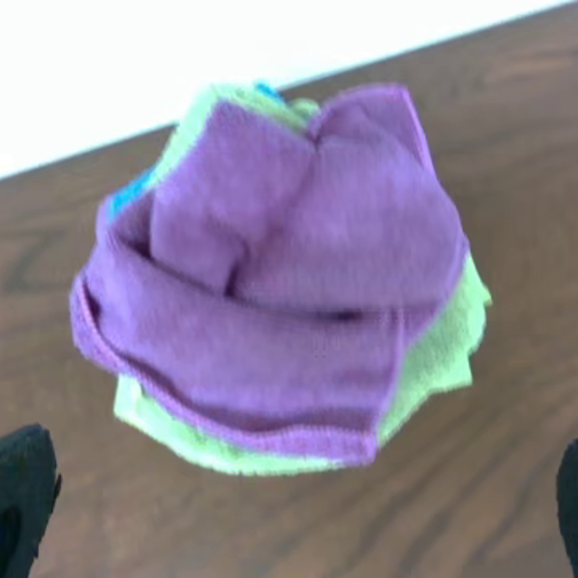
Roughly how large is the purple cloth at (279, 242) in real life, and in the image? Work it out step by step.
Physical size ≈ 15.7 cm
Edge pixels: (193, 424), (352, 90)
Size in pixels = sqrt((352 - 193)^2 + (424 - 90)^2) = 370 px
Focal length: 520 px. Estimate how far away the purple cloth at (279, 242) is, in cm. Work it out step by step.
Distance = focal length * physical size / size in pixels = 520 * 15.7 / 370 = 22.1 cm
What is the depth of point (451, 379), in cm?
29.5
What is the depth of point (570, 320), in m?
0.313
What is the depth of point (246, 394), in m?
0.224
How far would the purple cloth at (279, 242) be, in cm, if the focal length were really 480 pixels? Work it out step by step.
Distance = focal length * physical size / size in pixels = 480 * 15.7 / 370 = 20.4 cm
